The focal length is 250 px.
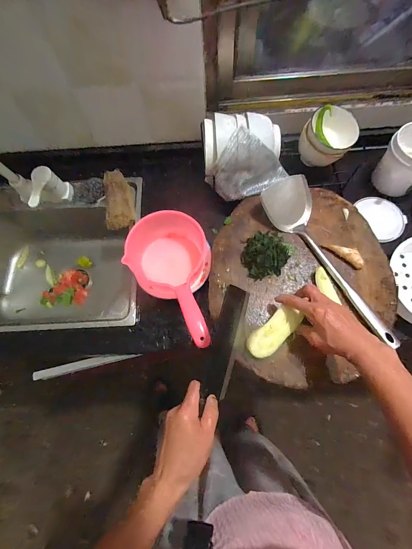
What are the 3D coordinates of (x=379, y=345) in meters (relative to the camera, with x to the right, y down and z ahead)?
(0.246, 0.100, 0.361)

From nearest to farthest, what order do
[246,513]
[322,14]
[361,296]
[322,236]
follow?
[246,513] → [361,296] → [322,236] → [322,14]

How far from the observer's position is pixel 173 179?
2.401ft

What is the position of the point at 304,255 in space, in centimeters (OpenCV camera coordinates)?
(20.7, -4.0, 53.8)

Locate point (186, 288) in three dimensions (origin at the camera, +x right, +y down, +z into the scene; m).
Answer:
(-0.037, 0.028, 0.497)

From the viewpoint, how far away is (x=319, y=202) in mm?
567

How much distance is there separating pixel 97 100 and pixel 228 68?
0.35 metres

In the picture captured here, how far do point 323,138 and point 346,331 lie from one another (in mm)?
444

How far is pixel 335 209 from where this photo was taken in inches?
22.30

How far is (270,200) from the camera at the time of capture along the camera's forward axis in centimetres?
54.0

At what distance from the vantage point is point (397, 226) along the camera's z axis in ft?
2.03

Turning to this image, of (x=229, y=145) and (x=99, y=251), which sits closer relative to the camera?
(x=229, y=145)

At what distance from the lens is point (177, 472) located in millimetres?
306

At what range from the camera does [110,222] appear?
0.65 meters

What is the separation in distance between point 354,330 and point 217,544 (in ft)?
1.13

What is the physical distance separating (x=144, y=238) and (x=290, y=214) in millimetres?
321

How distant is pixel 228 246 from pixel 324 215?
22.6cm

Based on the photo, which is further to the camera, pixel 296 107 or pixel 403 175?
pixel 296 107

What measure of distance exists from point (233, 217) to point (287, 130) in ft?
1.01

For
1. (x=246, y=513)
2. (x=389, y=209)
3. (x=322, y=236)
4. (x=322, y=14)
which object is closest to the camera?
(x=246, y=513)

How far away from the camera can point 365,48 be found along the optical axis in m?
0.71

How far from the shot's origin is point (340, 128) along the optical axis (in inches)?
22.07

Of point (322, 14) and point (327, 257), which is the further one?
point (322, 14)
